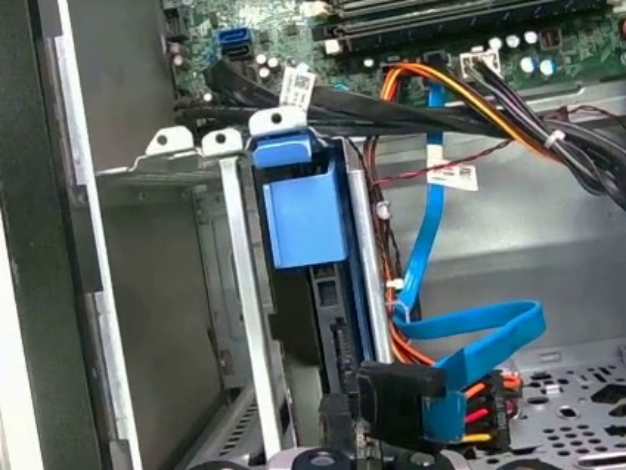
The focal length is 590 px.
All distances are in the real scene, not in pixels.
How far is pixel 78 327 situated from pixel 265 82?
0.18 meters

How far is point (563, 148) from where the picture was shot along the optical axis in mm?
242

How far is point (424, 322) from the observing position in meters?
0.23

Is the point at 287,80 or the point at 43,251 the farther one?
the point at 287,80

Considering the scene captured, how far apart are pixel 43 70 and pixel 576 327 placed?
289mm

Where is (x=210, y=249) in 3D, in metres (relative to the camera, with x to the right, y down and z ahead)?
(-0.059, 0.008, 0.339)

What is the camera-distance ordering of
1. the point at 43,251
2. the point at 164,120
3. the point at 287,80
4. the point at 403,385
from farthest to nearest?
the point at 164,120
the point at 287,80
the point at 43,251
the point at 403,385

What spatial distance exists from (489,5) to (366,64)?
69 mm

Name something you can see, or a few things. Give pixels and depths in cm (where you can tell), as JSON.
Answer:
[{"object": "flat blue disk wire", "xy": [482, 337]}, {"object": "black connector", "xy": [393, 395], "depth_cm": 11.4}, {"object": "grey metal cage", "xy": [235, 281]}]

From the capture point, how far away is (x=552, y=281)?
32.2cm

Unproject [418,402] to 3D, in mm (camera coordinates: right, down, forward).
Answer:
(20, 32, 112)

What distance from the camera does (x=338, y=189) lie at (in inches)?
7.31

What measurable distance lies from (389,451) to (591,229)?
0.790 feet

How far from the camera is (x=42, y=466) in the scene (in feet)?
0.57

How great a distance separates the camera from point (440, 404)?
0.11 meters

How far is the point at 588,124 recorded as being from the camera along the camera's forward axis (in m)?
0.30

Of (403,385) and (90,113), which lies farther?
(90,113)

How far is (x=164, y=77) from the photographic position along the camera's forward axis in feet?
0.95
